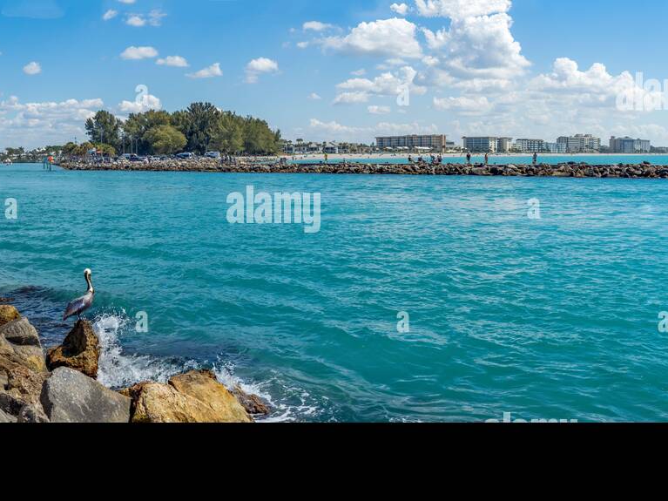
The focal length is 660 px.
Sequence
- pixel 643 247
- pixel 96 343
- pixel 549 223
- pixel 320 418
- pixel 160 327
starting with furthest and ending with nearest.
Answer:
pixel 549 223, pixel 643 247, pixel 160 327, pixel 96 343, pixel 320 418

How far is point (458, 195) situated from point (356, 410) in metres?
53.9

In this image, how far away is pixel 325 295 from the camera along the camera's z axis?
66.5 feet

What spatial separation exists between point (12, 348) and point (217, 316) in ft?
21.0

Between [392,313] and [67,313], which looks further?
[392,313]

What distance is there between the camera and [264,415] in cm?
1115

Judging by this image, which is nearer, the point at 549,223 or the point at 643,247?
the point at 643,247

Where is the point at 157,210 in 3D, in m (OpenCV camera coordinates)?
(-13.97, -3.17, 50.86)

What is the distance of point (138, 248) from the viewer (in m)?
30.0

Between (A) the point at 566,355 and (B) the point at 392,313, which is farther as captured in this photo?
(B) the point at 392,313

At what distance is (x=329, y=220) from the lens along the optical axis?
42026 mm

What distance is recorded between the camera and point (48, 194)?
71.0 meters

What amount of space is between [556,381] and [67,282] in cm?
1619

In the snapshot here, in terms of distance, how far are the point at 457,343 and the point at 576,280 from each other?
9.19m

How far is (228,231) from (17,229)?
41.9 ft

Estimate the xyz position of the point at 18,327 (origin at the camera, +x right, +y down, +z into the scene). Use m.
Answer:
(-6.53, 1.59, 13.10)

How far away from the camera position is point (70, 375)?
8.90 m

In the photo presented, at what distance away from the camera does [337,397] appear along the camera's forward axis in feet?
40.0

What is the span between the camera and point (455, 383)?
508 inches

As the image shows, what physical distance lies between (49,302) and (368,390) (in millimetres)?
11431

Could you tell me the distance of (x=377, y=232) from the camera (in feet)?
117

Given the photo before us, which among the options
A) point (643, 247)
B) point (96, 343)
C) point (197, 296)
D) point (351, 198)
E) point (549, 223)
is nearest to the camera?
point (96, 343)

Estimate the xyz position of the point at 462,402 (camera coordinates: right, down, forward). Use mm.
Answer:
(2259, 2716, 11972)
